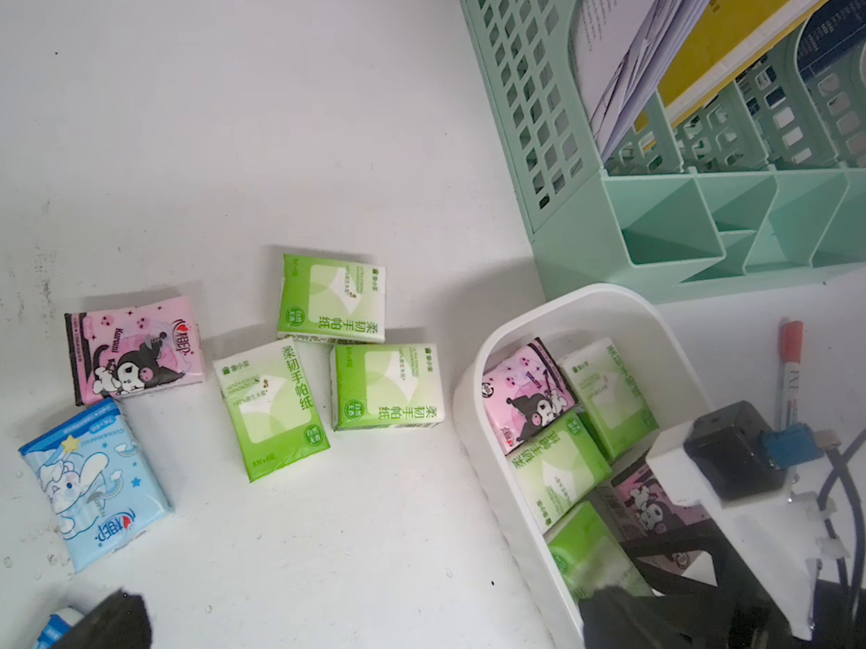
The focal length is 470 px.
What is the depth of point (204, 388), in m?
0.313
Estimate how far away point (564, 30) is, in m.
0.345
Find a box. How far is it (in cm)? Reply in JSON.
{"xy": [385, 377], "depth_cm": 31.1}
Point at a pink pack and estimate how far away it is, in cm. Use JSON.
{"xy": [136, 348], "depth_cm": 28.3}
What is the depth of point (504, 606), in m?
0.317
